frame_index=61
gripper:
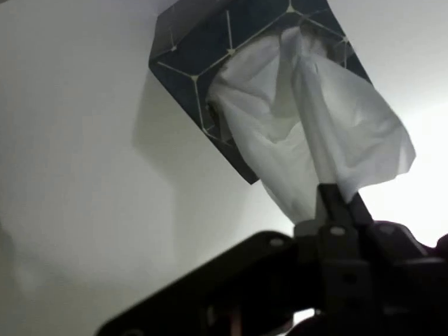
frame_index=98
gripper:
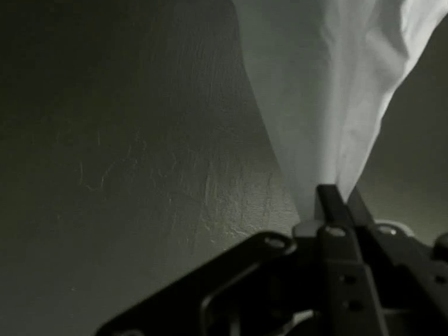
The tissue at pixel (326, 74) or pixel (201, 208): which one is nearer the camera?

The tissue at pixel (326, 74) is nearer.

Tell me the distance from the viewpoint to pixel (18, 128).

It's roughly 19.6 inches from the lens.

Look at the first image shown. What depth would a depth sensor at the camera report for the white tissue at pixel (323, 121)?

Estimated at 6.7 inches.

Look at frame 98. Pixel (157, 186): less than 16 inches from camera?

no

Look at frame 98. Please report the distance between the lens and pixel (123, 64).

About 21.6 inches from the camera.

